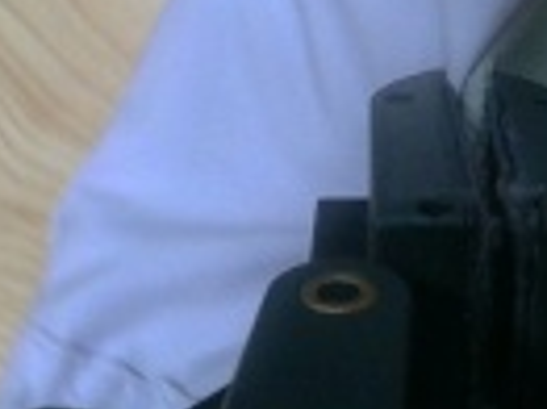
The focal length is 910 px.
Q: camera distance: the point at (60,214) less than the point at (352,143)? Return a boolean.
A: false
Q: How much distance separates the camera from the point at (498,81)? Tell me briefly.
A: Its depth is about 10.4 centimetres.
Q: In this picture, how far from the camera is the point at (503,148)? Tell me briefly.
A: 8.9 centimetres, roughly.
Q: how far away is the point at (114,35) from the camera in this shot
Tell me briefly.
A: 16.8 centimetres, roughly.
